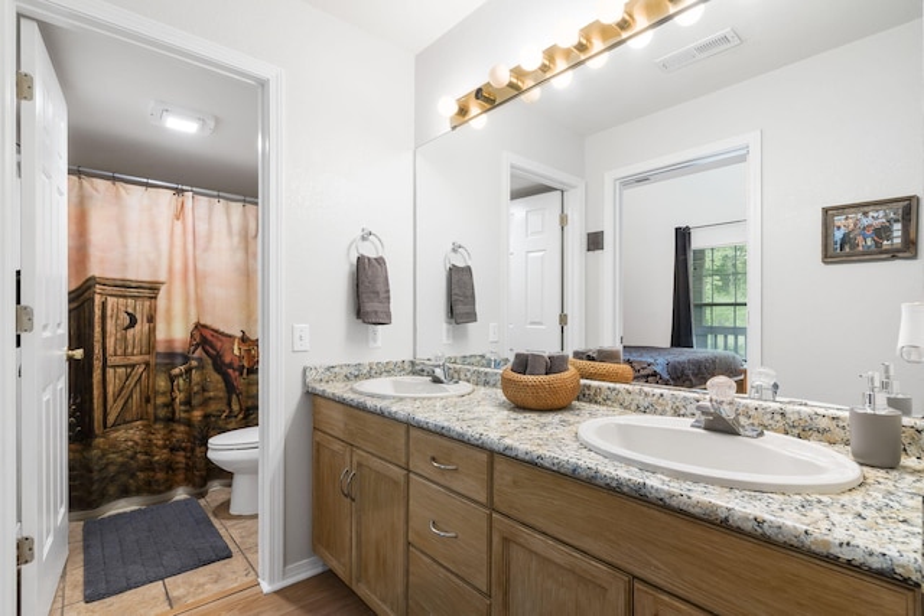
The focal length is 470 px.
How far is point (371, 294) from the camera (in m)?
2.039
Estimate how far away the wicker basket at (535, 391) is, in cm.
141.0
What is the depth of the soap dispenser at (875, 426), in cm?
88.5
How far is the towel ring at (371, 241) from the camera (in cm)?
211.5
